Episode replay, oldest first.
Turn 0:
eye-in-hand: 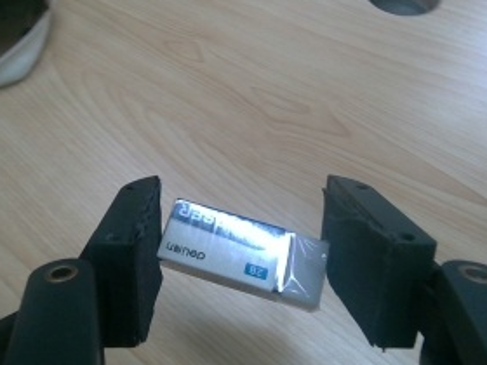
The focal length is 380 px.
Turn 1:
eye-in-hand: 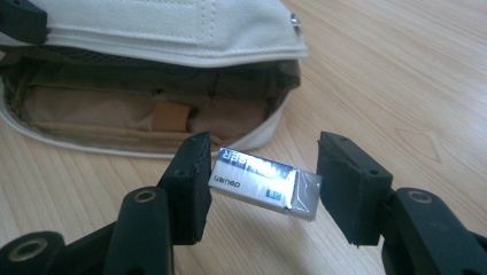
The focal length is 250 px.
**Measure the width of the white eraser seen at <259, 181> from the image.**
roughly 1.5 cm

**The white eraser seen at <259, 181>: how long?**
roughly 3.6 cm

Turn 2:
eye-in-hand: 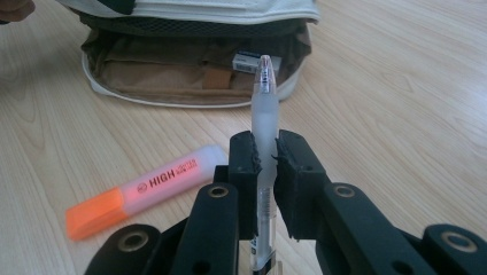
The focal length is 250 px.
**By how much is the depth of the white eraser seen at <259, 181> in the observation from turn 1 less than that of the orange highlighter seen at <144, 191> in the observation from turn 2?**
9.6 cm

